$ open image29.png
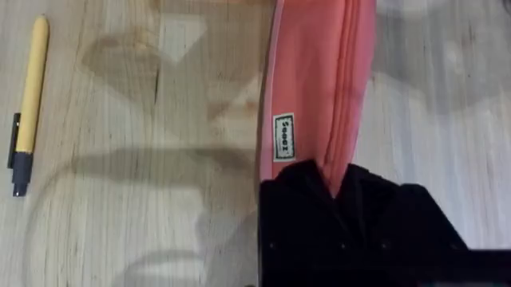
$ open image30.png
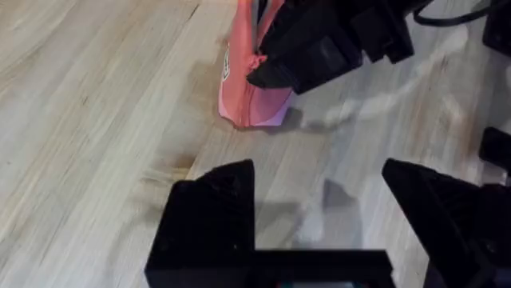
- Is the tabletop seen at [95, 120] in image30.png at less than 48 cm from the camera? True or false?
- true
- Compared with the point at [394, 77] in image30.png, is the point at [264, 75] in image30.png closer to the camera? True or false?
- true
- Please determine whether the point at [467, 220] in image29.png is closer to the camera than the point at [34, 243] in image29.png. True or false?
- false
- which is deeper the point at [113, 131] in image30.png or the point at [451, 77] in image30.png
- The point at [451, 77] in image30.png is the more distant one.
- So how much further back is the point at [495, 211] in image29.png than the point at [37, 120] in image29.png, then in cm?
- It's 6.9 cm deeper.
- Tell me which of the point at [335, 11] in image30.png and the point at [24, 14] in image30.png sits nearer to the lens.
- The point at [335, 11] in image30.png is closer to the camera.
